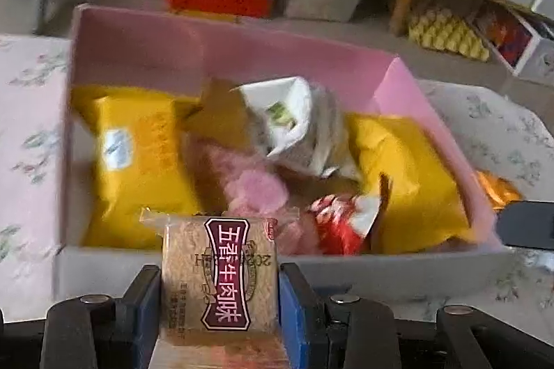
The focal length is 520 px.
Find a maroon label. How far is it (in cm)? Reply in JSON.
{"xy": [228, 313], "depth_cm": 13.0}
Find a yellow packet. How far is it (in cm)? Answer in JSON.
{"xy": [425, 212], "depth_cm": 27.8}
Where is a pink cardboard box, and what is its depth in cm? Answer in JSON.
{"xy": [143, 49], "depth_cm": 34.9}
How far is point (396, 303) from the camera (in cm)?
27.0
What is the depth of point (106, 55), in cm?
34.6
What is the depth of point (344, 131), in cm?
31.5
